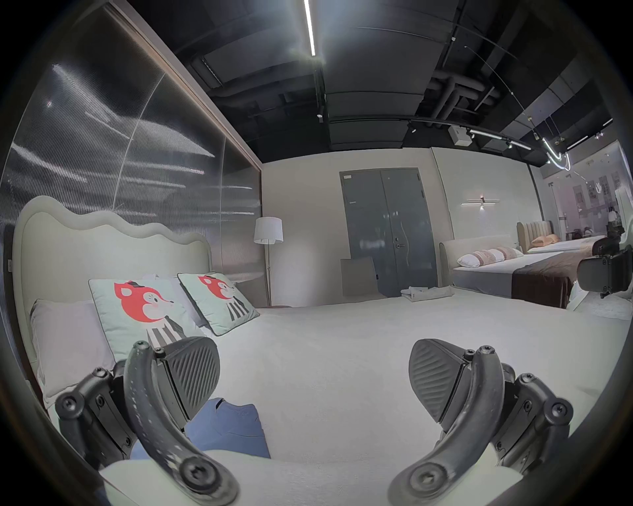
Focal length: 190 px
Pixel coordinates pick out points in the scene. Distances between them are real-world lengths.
- point-to-point distance pixel (227, 200)–pixel (266, 160): 161.2 cm
- pixel (227, 200) depth (from camera): 201.1 cm
- measured depth of pixel (244, 378): 41.8 cm
- distance from camera to pixel (266, 160): 317.6 cm
- pixel (440, 112) depth (from camera): 251.9 cm
- depth of pixel (469, 309): 67.0 cm
